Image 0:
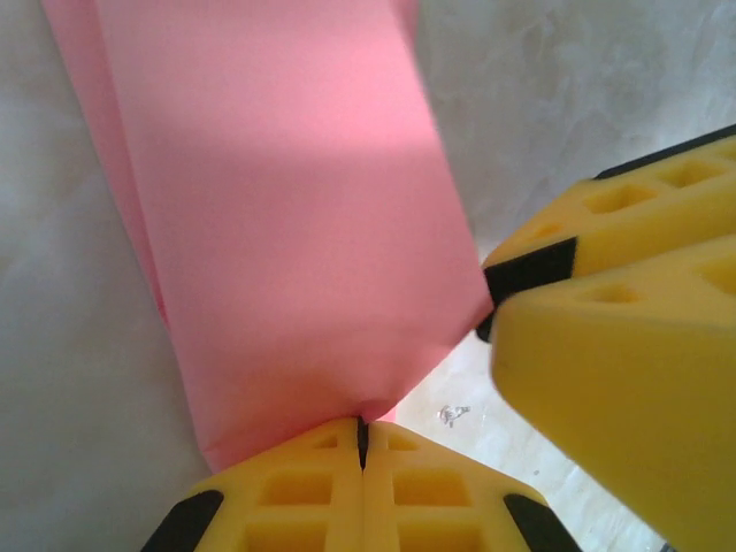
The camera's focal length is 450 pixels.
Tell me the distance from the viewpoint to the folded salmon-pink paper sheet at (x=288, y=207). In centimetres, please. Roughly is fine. 8
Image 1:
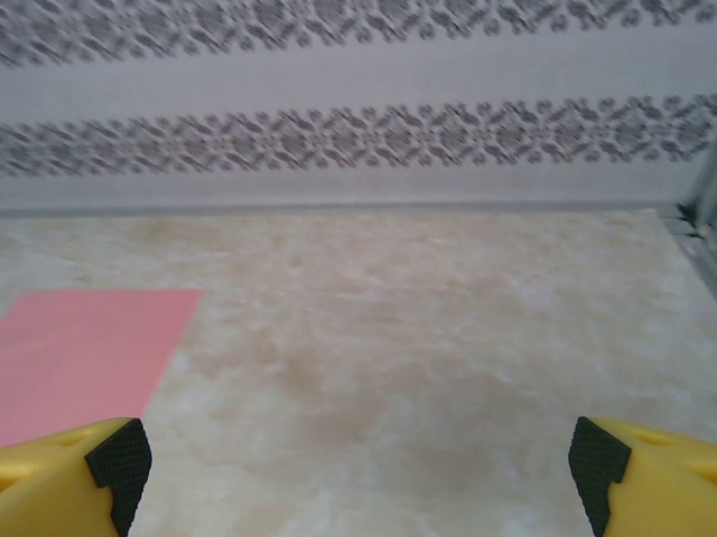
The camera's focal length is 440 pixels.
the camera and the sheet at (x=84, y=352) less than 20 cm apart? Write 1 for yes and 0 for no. 0
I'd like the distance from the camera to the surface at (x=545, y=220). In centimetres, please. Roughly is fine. 47
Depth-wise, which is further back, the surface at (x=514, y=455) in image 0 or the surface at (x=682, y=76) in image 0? surface at (x=682, y=76) in image 0
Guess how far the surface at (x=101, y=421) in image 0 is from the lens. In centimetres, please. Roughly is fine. 7
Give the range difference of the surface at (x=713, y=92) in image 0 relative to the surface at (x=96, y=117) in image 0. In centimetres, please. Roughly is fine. 13
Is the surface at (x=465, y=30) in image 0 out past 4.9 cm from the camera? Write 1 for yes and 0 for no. 1
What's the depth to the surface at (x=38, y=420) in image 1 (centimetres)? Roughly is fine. 33
